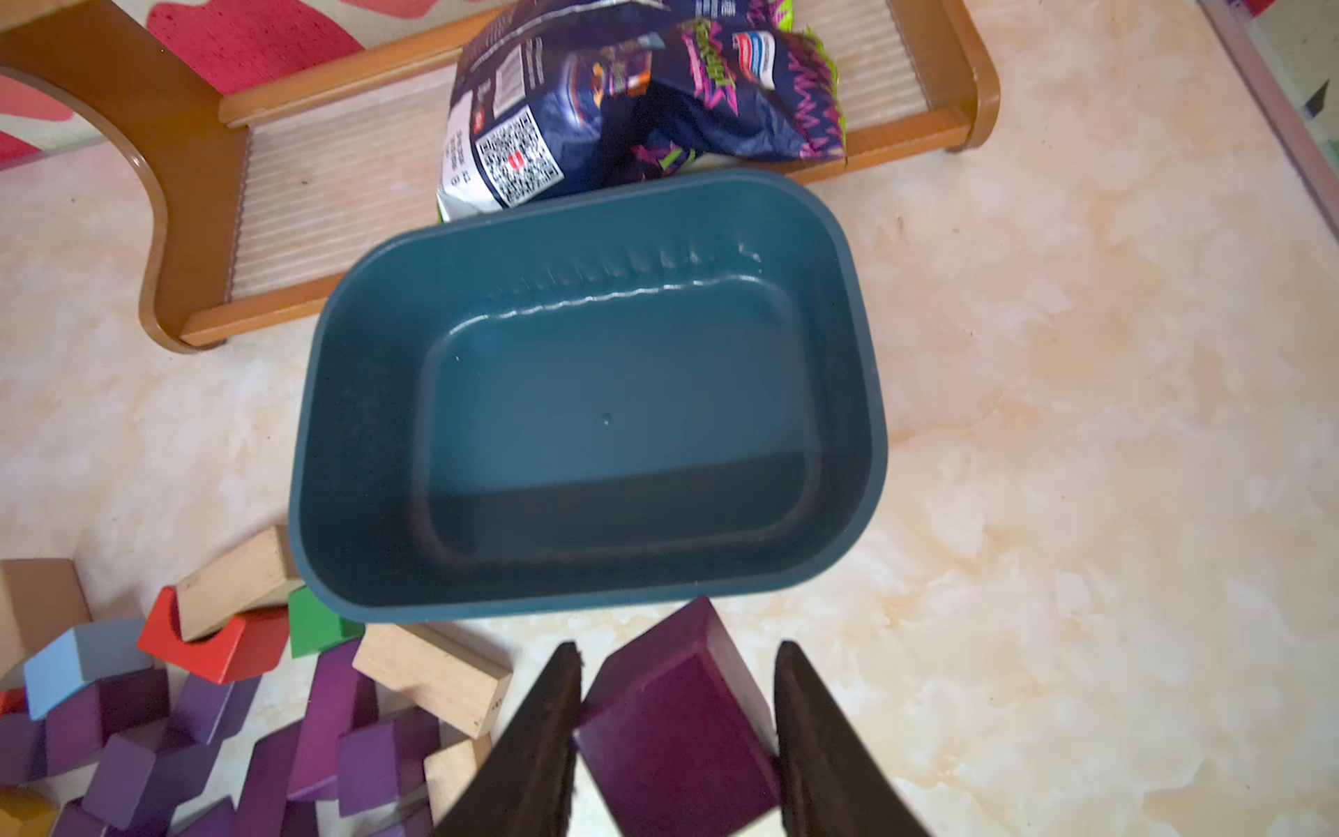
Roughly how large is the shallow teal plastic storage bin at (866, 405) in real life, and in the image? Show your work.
Physical size: about 24.6 cm
Opposite edges: (300, 423), (876, 369)
Apparent size = sqrt((876 - 300)^2 + (423 - 369)^2) = 579 px
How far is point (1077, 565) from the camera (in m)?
0.205
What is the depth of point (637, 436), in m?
0.248
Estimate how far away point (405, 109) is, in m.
0.348
